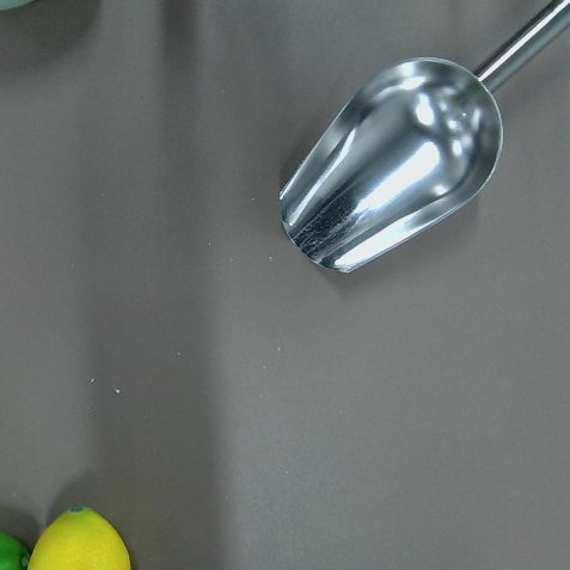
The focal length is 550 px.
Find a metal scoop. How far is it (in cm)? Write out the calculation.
Position in the image: (393, 164)
Opposite edges: (391, 66), (494, 169)
Size in the image = sqrt((494 - 391)^2 + (169 - 66)^2) = 146 px
Real size: about 8.9 cm
Depth = focal length * real size / size in the image = 550 * 8.9 / 146 = 33.5 cm
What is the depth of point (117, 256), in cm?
39.1
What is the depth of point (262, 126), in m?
0.384
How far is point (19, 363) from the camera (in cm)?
39.6
